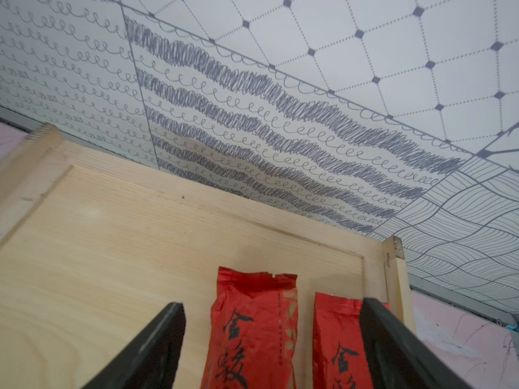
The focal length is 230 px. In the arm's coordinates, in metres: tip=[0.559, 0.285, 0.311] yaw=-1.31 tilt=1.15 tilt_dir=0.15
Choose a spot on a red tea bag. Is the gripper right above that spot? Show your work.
Red tea bag: pixel (254, 310)
Going straight down, the gripper lands at: (253, 327)
Gap right in the image ≈ 0.000 m
Gap up in the image ≈ 0.008 m
Image right, in the arm's axes = (cos(yaw), sin(yaw)) = (cos(-1.31), sin(-1.31)) = (0.258, -0.966)
Image up, in the arm's axes = (-sin(yaw), cos(yaw)) = (0.966, 0.258)
Move = gap right × image right + gap up × image up = 0.000 × (0.258, -0.966) + 0.008 × (0.966, 0.258) = (0.008, 0.002) m
New position = tip + move = (0.559, 0.285) + (0.008, 0.002) = (0.567, 0.287) m
Distance to move = √(0.008² + 0.002²) = 0.008 m
Lined up (within 0.02 m)? 0.008 < 0.02, so yes
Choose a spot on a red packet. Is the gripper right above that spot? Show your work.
Red packet: pixel (339, 364)
Going straight down, the gripper lands at: (253, 327)
Gap right in the image ≈ 0.054 m
Gap up in the image ≈ -0.014 m
Image right, in the arm's axes = (cos(yaw), sin(yaw)) = (cos(-1.31), sin(-1.31)) = (0.258, -0.966)
Image up, in the arm's axes = (-sin(yaw), cos(yaw)) = (0.966, 0.258)
Move = gap right × image right + gap up × image up = 0.054 × (0.258, -0.966) + (-0.014) × (0.966, 0.258) = (0.000, -0.056) m
New position = tip + move = (0.559, 0.285) + (0.000, -0.056) = (0.559, 0.229) m
Distance to move = √(0.000² + (-0.056)²) = 0.056 m
Lined up (within 0.02 m)? 0.056 ≥ 0.02, so no
